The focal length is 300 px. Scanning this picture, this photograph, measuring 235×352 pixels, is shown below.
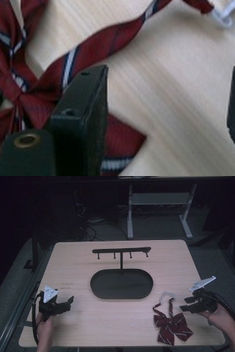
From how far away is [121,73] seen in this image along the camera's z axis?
157 mm

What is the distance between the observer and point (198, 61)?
151mm

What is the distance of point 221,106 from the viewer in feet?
0.48

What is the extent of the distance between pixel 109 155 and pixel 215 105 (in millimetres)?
57

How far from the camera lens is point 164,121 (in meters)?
0.15

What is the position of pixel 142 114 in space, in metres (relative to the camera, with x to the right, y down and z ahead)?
(0.013, 0.013, 0.151)

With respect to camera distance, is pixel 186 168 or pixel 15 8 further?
pixel 15 8

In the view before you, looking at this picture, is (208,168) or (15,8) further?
(15,8)

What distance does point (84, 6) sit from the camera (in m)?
0.17

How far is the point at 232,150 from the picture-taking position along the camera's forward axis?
5.56 inches

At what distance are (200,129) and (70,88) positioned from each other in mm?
82

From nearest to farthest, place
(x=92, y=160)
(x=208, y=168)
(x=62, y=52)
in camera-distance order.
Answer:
(x=92, y=160) → (x=208, y=168) → (x=62, y=52)

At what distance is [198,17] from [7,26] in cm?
10.4

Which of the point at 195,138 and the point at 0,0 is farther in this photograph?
the point at 0,0

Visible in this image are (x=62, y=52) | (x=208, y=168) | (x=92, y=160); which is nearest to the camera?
(x=92, y=160)

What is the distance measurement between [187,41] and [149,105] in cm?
3.9

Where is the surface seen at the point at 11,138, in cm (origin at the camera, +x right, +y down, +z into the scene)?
(-2.4, 1.1, 7.0)

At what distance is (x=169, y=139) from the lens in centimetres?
14.7

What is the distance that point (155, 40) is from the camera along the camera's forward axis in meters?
0.16

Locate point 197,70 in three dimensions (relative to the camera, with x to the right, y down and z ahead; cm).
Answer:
(4.1, -0.9, 15.0)

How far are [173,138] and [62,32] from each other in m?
0.08

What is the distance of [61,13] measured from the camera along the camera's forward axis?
0.552ft

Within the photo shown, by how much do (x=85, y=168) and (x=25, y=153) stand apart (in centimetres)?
1.6
